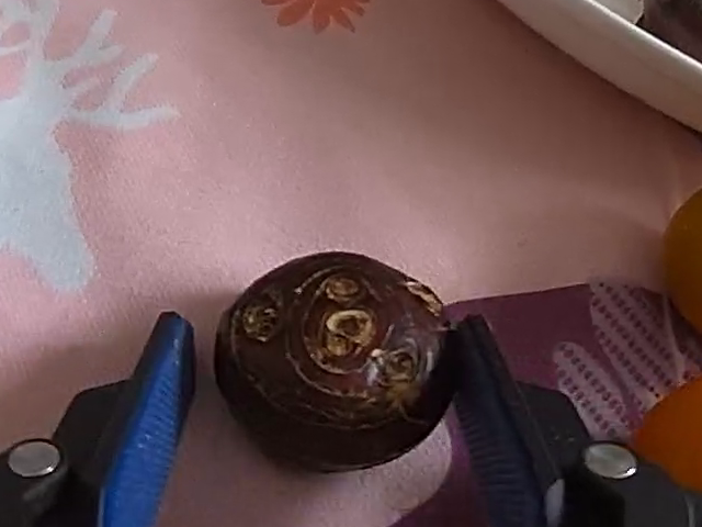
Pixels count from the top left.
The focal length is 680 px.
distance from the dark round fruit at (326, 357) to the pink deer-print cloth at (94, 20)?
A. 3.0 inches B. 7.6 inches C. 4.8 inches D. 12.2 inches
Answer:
C
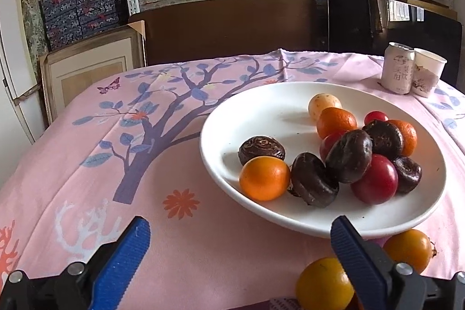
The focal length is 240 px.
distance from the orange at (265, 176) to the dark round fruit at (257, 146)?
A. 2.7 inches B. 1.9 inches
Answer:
B
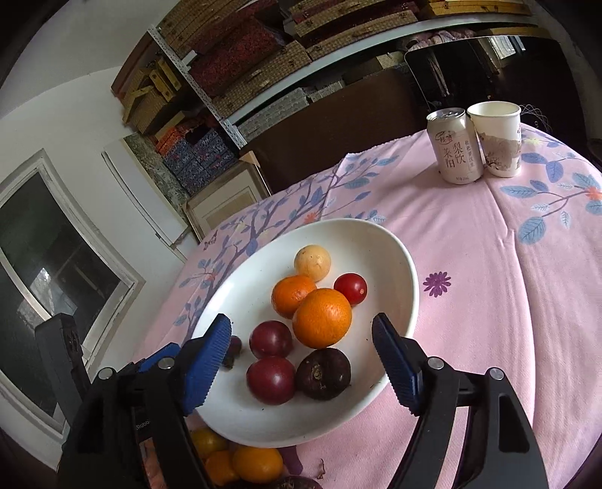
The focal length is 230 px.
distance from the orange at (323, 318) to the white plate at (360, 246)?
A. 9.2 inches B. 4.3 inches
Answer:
B
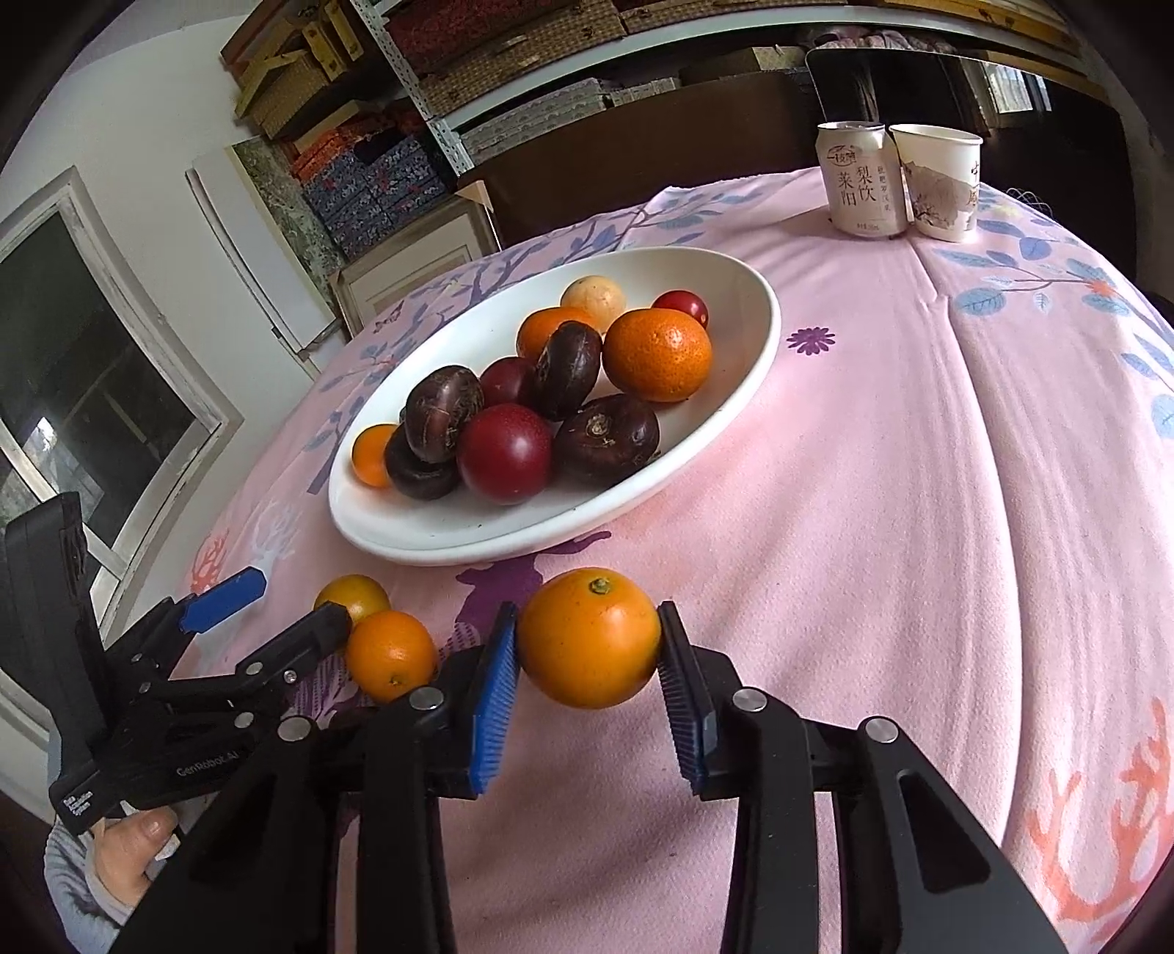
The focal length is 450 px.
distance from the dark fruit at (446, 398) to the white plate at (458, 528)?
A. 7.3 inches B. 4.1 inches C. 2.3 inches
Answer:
C
